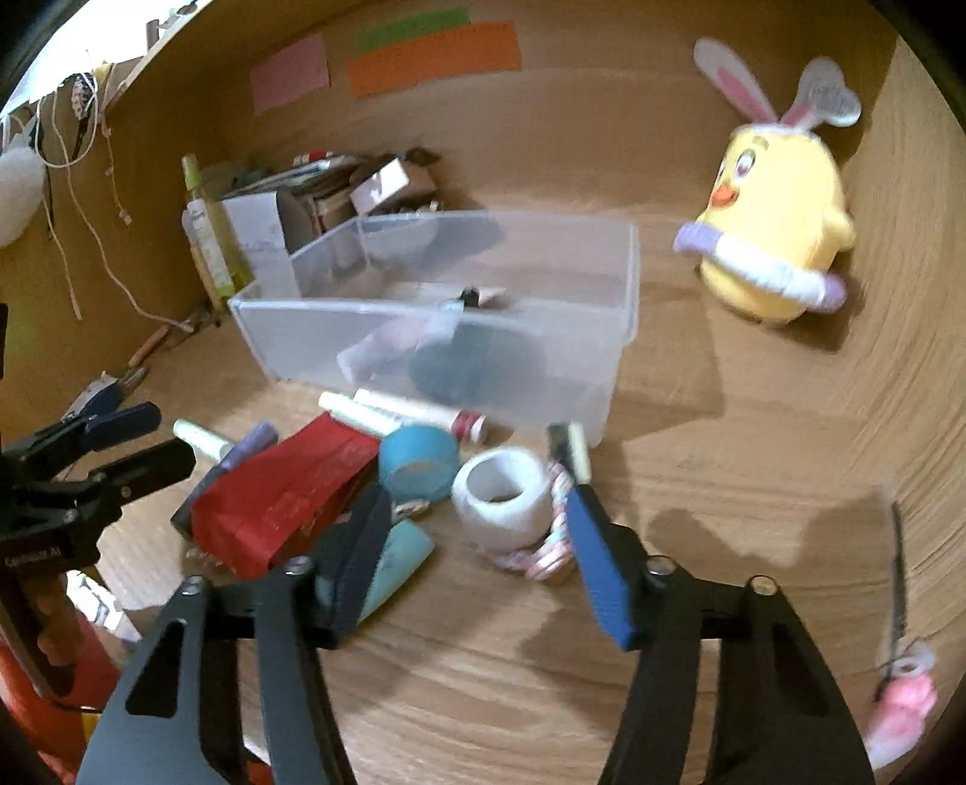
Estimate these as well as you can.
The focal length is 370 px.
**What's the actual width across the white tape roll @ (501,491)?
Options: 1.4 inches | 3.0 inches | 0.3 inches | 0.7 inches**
1.4 inches

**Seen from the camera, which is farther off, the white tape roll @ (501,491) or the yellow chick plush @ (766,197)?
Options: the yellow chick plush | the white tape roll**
the yellow chick plush

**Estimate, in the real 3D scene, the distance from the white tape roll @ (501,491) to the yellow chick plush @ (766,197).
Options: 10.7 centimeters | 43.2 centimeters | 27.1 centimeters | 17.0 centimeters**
27.1 centimeters

